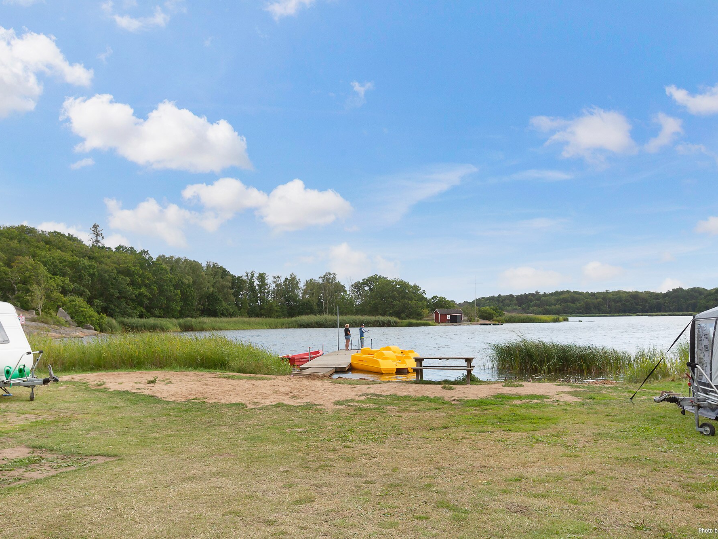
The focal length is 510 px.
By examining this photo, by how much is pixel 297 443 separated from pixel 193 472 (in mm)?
1923

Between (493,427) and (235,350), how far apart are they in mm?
13235

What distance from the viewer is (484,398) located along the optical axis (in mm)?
11919

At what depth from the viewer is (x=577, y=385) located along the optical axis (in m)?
14.0

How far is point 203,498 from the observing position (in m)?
4.82

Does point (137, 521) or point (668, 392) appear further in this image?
point (668, 392)

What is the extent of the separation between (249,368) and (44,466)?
12.4 metres

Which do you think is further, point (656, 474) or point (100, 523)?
point (656, 474)

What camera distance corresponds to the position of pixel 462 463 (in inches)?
241

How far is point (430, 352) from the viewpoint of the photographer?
2976 centimetres

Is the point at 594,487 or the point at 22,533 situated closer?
the point at 22,533

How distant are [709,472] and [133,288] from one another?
83.6 m

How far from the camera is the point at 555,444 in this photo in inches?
279

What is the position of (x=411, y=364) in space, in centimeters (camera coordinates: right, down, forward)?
(216, 397, 2115)

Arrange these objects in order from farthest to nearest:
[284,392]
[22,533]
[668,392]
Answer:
[284,392] > [668,392] > [22,533]

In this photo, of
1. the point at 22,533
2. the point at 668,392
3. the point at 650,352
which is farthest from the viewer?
the point at 650,352

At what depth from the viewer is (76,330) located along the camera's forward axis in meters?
50.8

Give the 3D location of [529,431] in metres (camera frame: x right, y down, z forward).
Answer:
(2.72, 2.58, 8.11)

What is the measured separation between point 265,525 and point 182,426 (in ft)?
17.6

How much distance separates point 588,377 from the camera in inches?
765

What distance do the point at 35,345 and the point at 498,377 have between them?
17708 mm

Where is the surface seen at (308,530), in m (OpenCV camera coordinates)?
(-0.40, 2.07, 4.01)

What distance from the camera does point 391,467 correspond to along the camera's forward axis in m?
6.00
